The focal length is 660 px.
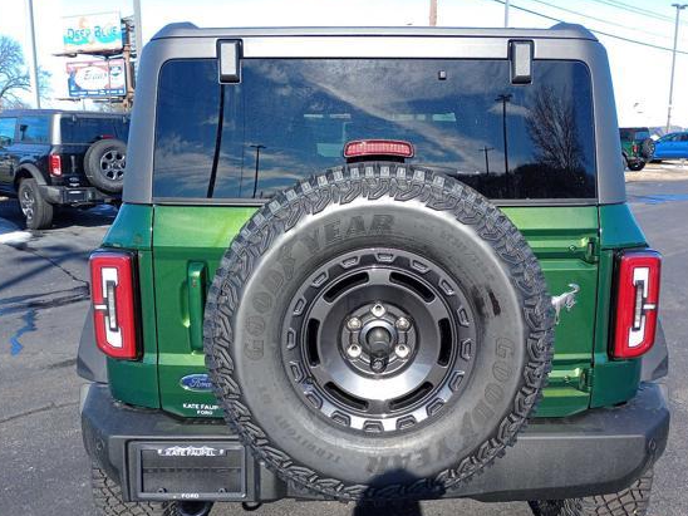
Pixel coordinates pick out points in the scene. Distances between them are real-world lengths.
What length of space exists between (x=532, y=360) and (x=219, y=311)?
38.1 inches

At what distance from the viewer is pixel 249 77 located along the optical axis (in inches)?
92.9

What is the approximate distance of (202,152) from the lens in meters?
2.36

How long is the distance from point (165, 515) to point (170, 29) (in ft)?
6.27

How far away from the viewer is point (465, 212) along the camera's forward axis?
1.94 meters

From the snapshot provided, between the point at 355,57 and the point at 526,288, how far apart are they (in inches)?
40.3

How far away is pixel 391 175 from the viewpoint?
196 cm

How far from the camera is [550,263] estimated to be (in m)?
2.26

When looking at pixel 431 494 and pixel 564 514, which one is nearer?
pixel 431 494

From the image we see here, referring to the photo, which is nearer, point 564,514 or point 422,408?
point 422,408

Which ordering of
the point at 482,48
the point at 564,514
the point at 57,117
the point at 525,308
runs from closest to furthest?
the point at 525,308, the point at 482,48, the point at 564,514, the point at 57,117

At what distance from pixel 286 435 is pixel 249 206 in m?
0.78

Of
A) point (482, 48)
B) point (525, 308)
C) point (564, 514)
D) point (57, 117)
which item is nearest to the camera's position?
point (525, 308)

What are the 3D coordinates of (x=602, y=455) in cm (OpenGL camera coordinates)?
(88, -67, -220)

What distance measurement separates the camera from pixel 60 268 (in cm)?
871

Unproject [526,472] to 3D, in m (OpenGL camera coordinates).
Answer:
(0.62, -0.73, -2.21)

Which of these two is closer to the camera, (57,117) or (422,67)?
(422,67)

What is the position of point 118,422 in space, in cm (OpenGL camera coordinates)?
(-79, -58, -232)

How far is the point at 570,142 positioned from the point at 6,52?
283ft

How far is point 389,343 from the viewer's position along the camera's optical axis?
2.08m

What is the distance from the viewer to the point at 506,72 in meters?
2.35

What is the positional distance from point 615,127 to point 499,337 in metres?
0.99

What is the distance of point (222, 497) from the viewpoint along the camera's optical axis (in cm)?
221
